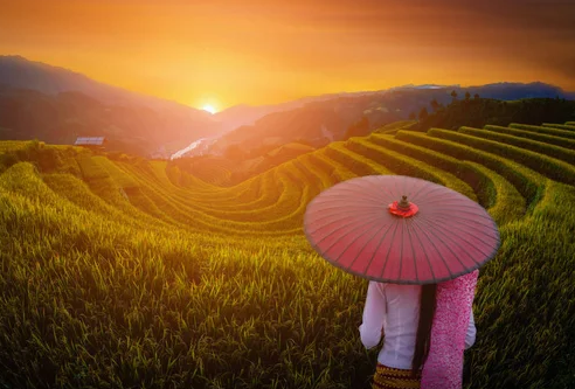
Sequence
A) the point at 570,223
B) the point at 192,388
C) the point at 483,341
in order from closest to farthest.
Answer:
the point at 192,388 < the point at 483,341 < the point at 570,223

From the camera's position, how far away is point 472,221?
2107 mm

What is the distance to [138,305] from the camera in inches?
140

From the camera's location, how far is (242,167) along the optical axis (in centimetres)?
7333

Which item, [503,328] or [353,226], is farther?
[503,328]

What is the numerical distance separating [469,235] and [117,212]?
42.0ft

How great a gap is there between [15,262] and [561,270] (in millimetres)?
8033

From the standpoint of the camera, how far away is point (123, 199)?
18.4m

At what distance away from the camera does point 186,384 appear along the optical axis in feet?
9.80

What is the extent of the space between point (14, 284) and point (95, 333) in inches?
56.5

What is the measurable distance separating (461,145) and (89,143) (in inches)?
1809

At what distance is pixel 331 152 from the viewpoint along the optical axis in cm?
3257

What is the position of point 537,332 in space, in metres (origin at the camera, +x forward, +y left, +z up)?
(4.25, -2.86, -1.58)

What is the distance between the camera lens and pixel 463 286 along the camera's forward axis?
2.09 meters

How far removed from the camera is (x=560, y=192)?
1225cm

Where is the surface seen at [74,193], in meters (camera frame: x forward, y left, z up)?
(14.20, 9.15, 0.05)

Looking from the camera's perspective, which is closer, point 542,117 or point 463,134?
point 463,134

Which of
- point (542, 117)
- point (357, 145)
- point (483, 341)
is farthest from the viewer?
point (542, 117)

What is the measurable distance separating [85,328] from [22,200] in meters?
4.59

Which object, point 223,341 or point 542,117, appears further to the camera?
point 542,117

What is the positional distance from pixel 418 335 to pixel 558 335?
3.44m

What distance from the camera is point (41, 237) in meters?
4.80

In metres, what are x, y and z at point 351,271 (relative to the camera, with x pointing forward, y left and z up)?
(1.85, -0.33, -0.40)
